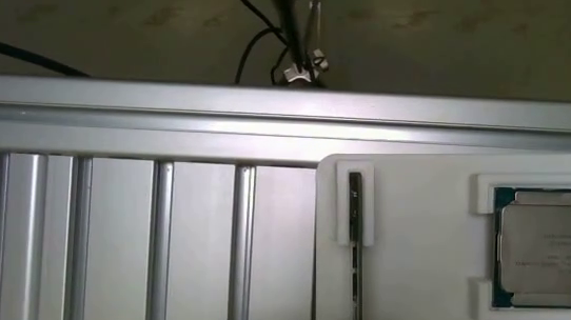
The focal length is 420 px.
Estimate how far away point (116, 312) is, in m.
0.198
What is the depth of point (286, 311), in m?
0.198
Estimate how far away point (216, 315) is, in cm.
19.9
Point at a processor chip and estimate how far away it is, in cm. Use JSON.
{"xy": [547, 245], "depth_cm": 17.6}
